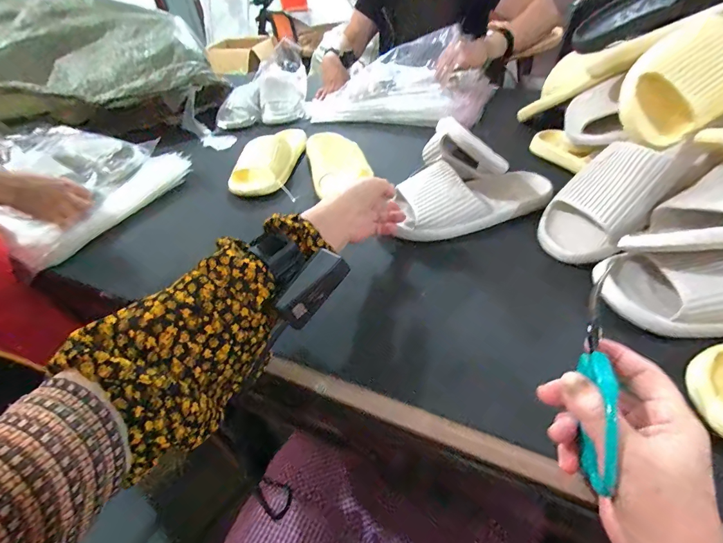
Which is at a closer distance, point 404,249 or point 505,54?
point 404,249

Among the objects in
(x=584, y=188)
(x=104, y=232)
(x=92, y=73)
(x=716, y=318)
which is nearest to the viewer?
(x=716, y=318)

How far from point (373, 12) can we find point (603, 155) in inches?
39.01

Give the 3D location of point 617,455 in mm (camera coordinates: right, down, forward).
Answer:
(147, 106, 207)

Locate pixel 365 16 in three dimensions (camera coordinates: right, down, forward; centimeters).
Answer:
(1.3, -80.5, 113.8)

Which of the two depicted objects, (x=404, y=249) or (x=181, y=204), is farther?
(x=181, y=204)

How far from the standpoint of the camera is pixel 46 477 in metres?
0.189

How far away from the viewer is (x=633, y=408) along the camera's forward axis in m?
0.244

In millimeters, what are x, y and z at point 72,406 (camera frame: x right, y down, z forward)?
(-172, 81, 215)

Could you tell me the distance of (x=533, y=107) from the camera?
2.301 feet

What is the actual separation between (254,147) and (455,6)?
32.62 inches

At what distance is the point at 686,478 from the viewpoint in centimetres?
19.7

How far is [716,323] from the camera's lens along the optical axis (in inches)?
12.85

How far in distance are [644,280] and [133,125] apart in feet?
3.665

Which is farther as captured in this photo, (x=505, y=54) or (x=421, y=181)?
(x=505, y=54)

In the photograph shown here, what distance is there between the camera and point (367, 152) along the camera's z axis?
1023mm

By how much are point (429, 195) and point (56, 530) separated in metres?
0.473

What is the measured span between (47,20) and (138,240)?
0.759 metres

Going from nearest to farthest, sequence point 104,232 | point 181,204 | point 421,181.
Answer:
point 421,181 → point 104,232 → point 181,204

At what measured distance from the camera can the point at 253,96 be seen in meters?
0.912

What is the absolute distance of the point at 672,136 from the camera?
397 millimetres

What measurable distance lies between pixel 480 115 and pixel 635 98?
44.7cm

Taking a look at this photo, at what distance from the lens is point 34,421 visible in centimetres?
20.1
